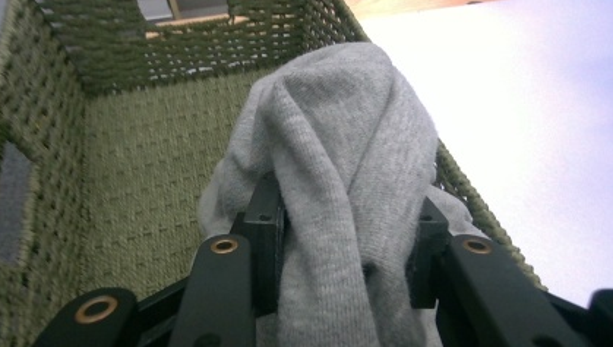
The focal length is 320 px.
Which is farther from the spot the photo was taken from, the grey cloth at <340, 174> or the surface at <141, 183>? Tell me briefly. It would be the surface at <141, 183>.
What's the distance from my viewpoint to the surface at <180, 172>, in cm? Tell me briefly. Its depth is about 30.2 cm.
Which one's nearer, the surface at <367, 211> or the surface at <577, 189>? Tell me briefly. That would be the surface at <367, 211>.
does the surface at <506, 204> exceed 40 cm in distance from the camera No.
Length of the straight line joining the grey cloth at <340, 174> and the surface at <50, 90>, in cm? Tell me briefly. 29.3 cm or so.
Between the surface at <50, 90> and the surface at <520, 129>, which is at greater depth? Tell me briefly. The surface at <520, 129>, by depth.
